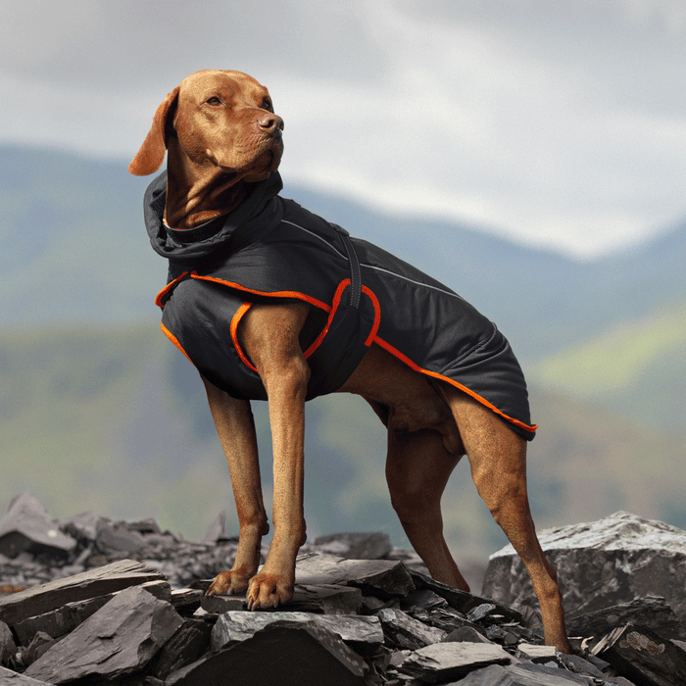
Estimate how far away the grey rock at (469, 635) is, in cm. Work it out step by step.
Endpoints: (442, 640), (491, 641)
Real size: about 24.3 cm
Size in pixels = sqrt((491 - 442)^2 + (641 - 640)^2) = 49 px
Focal length: about 790 px
Distance = focal length * real size / size in pixels = 790 * 24.3 / 49 = 391.8 cm
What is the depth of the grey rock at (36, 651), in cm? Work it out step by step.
Endpoints: (19, 663), (49, 635)
Real size: about 20.2 cm
Size in pixels = sqrt((49 - 19)^2 + (663 - 635)^2) = 41 px
Distance = focal length * real size / size in pixels = 790 * 20.2 / 41 = 389.2 cm
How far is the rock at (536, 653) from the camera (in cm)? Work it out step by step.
Endpoints: (516, 651), (557, 655)
Real size: about 20.9 cm
Size in pixels = sqrt((557 - 516)^2 + (655 - 651)^2) = 41 px
Distance = focal length * real size / size in pixels = 790 * 20.9 / 41 = 402.7 cm
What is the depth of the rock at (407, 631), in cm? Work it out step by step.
Endpoints: (378, 612), (440, 641)
Real size: about 34.0 cm
Size in pixels = sqrt((440 - 378)^2 + (641 - 612)^2) = 68 px
Distance = focal length * real size / size in pixels = 790 * 34.0 / 68 = 395.0 cm
